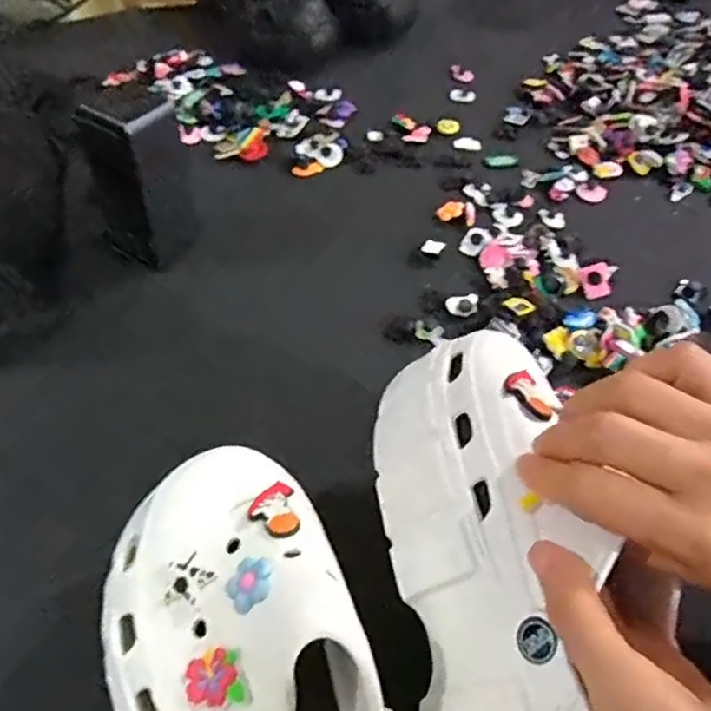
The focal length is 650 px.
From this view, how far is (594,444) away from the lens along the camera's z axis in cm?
24.3

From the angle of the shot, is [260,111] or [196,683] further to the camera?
[260,111]

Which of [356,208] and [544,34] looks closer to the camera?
[356,208]

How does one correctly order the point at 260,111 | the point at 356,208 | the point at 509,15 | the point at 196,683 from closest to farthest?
the point at 196,683, the point at 356,208, the point at 260,111, the point at 509,15

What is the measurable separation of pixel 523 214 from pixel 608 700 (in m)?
0.447

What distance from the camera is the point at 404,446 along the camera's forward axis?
0.326 meters

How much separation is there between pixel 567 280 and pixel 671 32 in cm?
55.2

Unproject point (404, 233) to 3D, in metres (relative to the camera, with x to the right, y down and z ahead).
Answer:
(0.042, -0.106, 0.565)

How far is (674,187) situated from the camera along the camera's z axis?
2.050ft

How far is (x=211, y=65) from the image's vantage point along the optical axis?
72.1cm

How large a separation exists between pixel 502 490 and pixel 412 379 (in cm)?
8.4

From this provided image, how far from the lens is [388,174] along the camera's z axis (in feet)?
2.036

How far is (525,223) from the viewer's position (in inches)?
22.85

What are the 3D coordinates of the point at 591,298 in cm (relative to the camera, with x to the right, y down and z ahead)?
(18.8, -4.6, 52.0)

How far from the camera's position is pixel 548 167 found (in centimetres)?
63.8

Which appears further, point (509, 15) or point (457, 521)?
point (509, 15)

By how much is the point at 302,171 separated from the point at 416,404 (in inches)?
14.03

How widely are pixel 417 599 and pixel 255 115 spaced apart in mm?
522

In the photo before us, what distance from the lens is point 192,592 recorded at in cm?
29.1

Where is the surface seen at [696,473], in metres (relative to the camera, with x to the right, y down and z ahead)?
(0.119, 0.041, 0.229)

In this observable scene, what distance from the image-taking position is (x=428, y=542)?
299 millimetres

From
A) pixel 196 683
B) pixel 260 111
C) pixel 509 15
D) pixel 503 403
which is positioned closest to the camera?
pixel 196 683

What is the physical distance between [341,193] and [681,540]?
437 mm
